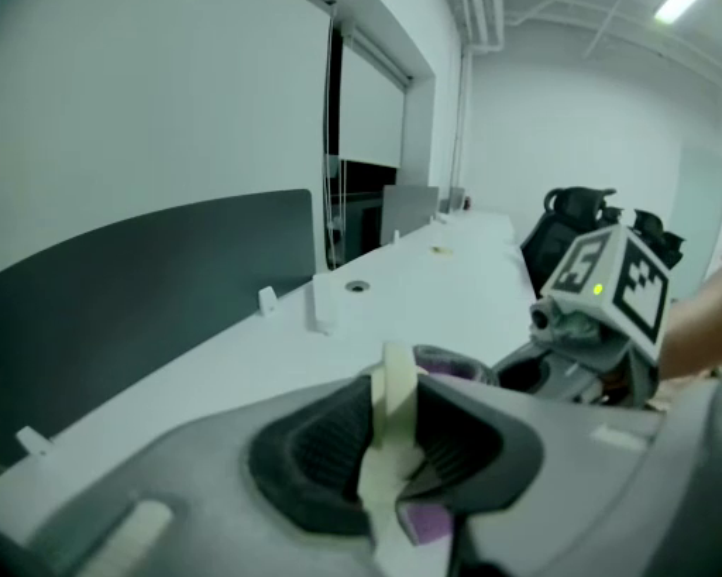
How far is the spot at (450,181) beyond the spot at (408,169) as seen from the camera (m)? Format: JSON
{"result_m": 0.79}

How far is the spot at (416,147) beyond the spot at (522,354) as seen from the camera (m)? Format: JSON
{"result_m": 1.12}

How far is the spot at (537,172) beyond the spot at (272,291) as seen from the camera (m)? Format: JSON
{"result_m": 1.29}

Judge whether the spot at (260,257) lies more than 0.2 m away from the camera. Format: JSON
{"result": true}

Let me check the distance from the spot at (260,257) to the spot at (450,181). Use m. Format: JSON
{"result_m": 2.45}

Can you measure the spot at (416,147) to the spot at (537,172) (m)? Format: JSON
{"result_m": 1.76}

